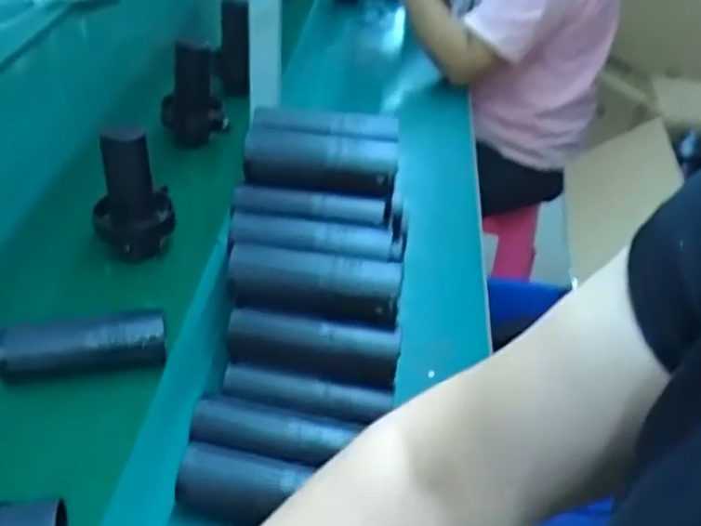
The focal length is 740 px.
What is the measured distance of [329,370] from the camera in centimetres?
71.0

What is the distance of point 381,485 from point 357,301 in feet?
1.044

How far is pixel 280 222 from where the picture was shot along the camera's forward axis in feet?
2.469

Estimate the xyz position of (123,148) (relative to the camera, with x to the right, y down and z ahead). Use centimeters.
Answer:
(-25.9, -13.1, 84.1)

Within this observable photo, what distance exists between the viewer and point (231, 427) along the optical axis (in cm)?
65.3

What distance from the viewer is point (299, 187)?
0.805m

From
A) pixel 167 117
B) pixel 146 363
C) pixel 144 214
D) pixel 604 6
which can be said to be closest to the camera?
pixel 146 363

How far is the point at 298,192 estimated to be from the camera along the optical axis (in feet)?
2.610

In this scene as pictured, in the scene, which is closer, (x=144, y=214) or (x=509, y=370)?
(x=509, y=370)

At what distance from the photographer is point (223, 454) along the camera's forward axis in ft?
2.061

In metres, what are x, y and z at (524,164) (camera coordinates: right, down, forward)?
(0.401, -0.226, 1.697)

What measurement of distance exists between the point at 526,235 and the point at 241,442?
154.7 centimetres

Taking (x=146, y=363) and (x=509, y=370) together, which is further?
(x=146, y=363)

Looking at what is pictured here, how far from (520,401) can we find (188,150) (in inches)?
38.95

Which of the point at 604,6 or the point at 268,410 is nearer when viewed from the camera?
the point at 268,410

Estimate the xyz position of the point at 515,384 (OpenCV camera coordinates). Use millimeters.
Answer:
(83, 61, 370)

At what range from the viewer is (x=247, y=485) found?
61.9 cm

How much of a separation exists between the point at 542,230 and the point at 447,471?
71.69 inches

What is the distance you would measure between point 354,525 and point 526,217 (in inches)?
67.27

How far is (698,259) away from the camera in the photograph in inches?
10.20

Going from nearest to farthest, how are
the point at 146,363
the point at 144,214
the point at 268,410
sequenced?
the point at 268,410
the point at 146,363
the point at 144,214

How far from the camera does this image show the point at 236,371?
71.4 centimetres

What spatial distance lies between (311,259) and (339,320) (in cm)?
6.4
